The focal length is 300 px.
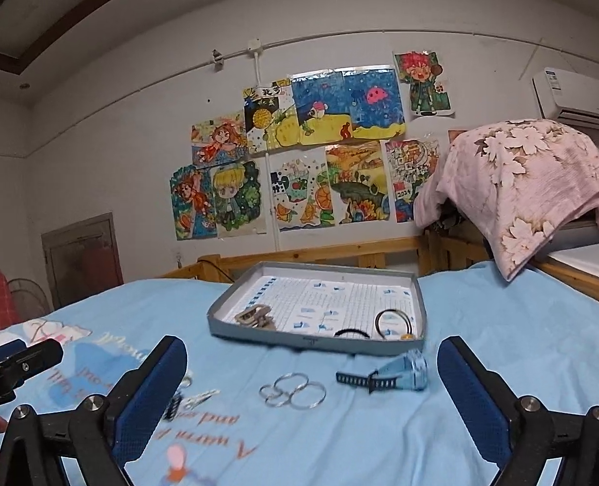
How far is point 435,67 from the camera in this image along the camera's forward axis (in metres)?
1.20

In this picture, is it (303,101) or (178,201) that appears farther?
(178,201)

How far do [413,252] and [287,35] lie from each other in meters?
1.27

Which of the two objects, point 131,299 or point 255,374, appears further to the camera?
point 131,299

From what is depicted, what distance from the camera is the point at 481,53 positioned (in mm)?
1133

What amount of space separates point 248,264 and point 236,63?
1053 millimetres

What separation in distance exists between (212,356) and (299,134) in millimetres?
1150

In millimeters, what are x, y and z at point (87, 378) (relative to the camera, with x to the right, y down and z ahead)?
(-310, 192, 322)

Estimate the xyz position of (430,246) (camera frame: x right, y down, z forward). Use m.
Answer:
(0.572, 0.013, 1.228)

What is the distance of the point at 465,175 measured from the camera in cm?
66.7

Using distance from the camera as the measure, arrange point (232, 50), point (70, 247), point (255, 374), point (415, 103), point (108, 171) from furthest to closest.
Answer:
point (70, 247) → point (108, 171) → point (232, 50) → point (415, 103) → point (255, 374)

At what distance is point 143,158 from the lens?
150.1 centimetres

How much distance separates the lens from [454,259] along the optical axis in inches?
42.40

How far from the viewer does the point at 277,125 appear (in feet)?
4.46

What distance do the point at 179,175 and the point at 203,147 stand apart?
0.641 feet

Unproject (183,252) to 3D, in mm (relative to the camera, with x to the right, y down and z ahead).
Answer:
(-613, 50, 1513)

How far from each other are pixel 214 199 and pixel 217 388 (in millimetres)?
1212

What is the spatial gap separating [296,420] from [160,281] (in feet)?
1.74

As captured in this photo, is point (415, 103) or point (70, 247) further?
point (70, 247)

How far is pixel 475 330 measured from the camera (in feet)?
1.18

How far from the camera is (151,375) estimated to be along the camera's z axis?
0.08m

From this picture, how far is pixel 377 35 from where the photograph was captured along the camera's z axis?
1224 mm

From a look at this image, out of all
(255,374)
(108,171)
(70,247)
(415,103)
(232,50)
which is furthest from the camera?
(70,247)
